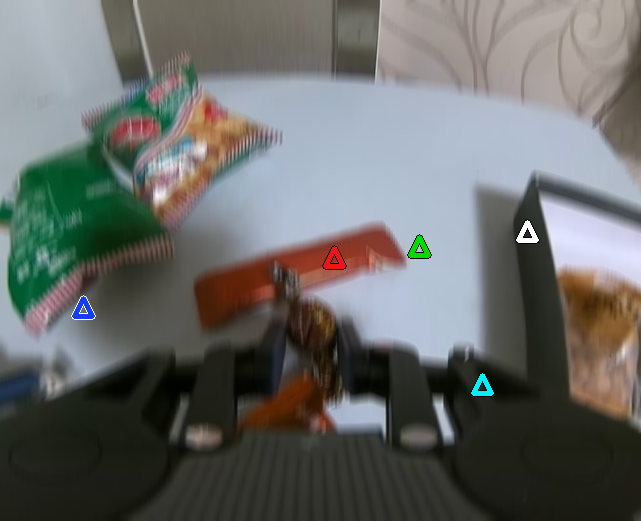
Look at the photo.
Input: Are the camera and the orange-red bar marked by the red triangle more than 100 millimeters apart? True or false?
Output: true
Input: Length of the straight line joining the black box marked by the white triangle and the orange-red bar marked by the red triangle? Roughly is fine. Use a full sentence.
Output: The Euclidean distance from the black box marked by the white triangle to the orange-red bar marked by the red triangle measures 126 millimeters.
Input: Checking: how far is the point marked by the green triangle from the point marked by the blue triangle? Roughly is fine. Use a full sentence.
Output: The distance from the point marked by the green triangle to the point marked by the blue triangle is 213 millimeters.
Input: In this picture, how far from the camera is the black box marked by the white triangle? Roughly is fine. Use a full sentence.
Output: In this image, the depth of the black box marked by the white triangle is roughly 207 millimeters.
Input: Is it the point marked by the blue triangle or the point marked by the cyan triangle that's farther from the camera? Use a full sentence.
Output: From the camera's viewpoint, the farther of the point marked by the blue triangle and the point marked by the cyan triangle is the point marked by the blue triangle.
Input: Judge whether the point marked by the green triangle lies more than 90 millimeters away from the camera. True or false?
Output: true
